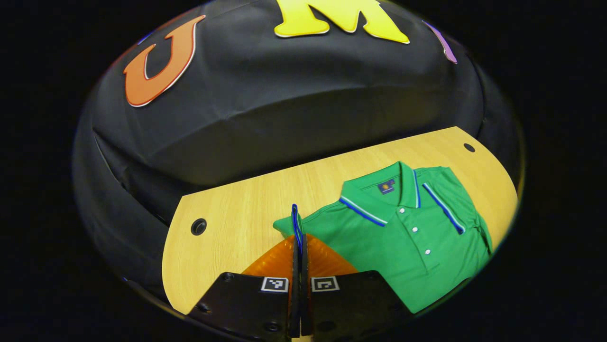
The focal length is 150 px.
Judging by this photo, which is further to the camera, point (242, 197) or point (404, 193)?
point (242, 197)

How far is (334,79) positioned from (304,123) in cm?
12.1

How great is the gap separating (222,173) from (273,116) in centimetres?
21.5

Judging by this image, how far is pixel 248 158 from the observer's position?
0.338 m

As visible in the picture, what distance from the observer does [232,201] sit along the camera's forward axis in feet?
1.051

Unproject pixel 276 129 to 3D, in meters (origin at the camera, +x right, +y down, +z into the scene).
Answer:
(-0.055, -0.102, 0.298)

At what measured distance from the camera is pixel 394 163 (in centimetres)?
29.7

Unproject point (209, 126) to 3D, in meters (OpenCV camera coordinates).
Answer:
(-0.194, -0.111, 0.257)

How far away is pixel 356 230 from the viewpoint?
20.7 cm

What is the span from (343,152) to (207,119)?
330mm

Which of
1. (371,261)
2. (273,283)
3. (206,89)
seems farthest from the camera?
(206,89)

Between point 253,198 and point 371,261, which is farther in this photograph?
point 253,198

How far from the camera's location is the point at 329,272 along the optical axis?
0.074 m

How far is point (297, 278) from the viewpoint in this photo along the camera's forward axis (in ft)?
0.228

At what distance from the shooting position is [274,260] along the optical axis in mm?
91

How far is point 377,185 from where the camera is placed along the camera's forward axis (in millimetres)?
260

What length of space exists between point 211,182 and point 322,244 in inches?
14.77
